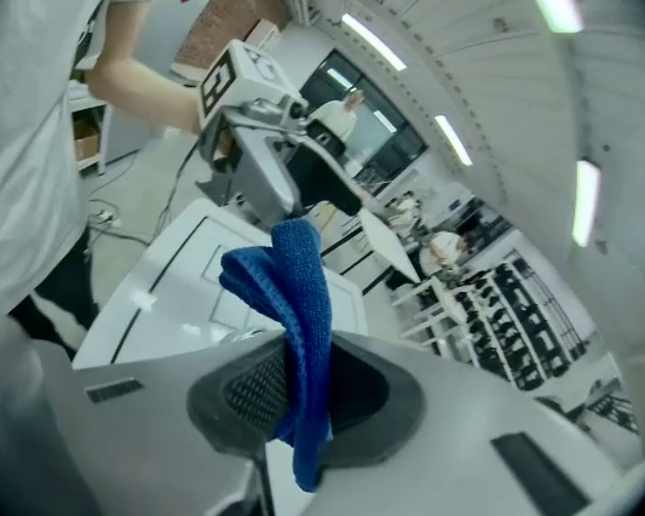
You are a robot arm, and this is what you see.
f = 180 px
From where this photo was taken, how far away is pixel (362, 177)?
4.63 m.
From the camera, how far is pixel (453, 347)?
2.95 m.
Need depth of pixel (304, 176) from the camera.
0.20 m.
